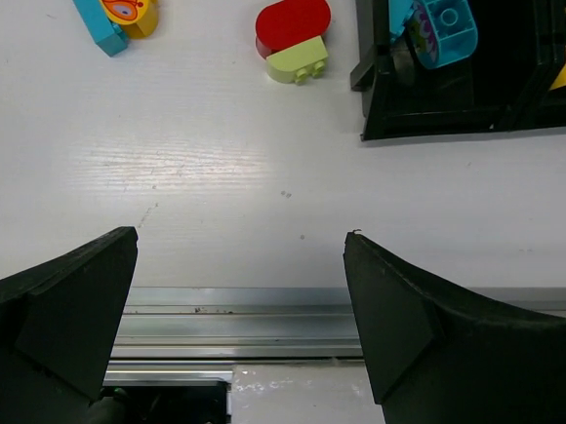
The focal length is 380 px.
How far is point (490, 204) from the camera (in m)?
0.336
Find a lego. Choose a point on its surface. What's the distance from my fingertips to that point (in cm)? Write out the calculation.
Where the fingertips would meet: at (238, 239), depth ≈ 14.9 cm
Lego: at (291, 65), depth ≈ 30.8 cm
Ahead = object depth − fingertip depth = 30.8 − 14.9 = 15.9 cm
Right of the fingertips ≈ 3.6 cm
Down from the fingertips ≈ -12.2 cm
Total distance = √(ahead² + right² + down²) = √(15.9² + 3.6² + (-12.2)²) = 20.4 cm
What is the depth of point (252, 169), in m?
0.340
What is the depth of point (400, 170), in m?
0.338
